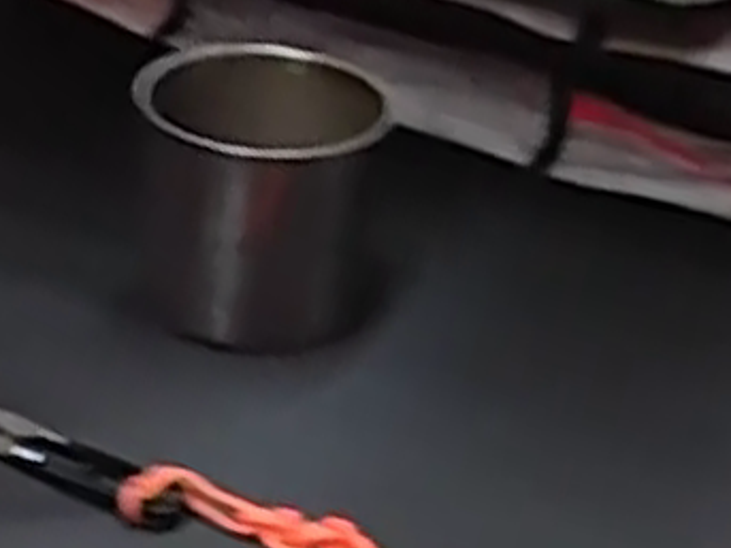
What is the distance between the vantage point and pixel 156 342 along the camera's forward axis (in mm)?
593

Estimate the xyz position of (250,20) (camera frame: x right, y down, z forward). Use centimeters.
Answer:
(-6.4, -14.0, 81.3)

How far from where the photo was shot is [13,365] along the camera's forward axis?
555 mm

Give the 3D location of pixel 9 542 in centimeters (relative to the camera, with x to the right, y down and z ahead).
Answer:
(-12.1, 9.1, 48.2)

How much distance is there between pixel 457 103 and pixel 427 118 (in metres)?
0.019

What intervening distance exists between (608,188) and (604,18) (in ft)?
0.518

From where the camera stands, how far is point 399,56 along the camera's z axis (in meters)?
0.783

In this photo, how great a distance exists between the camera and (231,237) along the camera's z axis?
0.587 m

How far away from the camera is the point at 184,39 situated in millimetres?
854

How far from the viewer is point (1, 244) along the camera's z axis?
0.658 m

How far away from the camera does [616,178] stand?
771mm

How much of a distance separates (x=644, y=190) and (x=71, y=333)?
323 mm

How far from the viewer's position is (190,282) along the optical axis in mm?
598

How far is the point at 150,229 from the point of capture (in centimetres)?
61.9

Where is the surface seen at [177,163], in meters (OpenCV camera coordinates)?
(-0.080, -0.047, 0.618)
